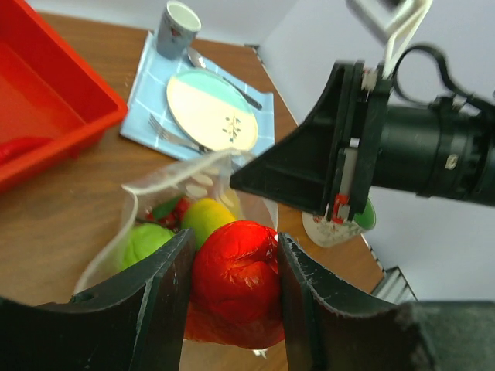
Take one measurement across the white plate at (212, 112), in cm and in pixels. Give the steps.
Physical span ≈ 20.8 cm
Opposite edges: (172, 76), (251, 148)
Apparent span = sqrt((251 - 172)^2 + (148 - 76)^2) = 107 px
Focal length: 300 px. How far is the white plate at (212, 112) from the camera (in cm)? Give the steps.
Depth = focal length * physical span / apparent span = 300 * 20.8 / 107 = 58.3 cm
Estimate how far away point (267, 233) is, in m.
0.137
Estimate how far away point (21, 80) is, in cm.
40.7
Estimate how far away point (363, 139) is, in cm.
17.7
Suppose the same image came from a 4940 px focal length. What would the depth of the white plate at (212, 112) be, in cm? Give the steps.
Depth = focal length * physical span / apparent span = 4940 * 20.8 / 107 = 960.3 cm
